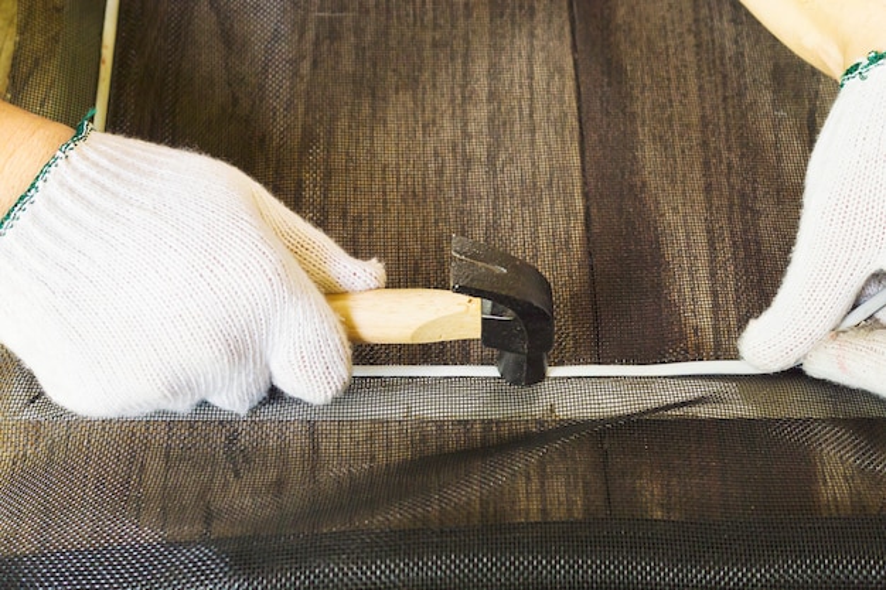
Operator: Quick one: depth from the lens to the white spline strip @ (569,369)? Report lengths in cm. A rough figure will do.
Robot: 69 centimeters.
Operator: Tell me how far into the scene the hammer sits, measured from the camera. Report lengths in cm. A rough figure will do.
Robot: 63 centimeters.
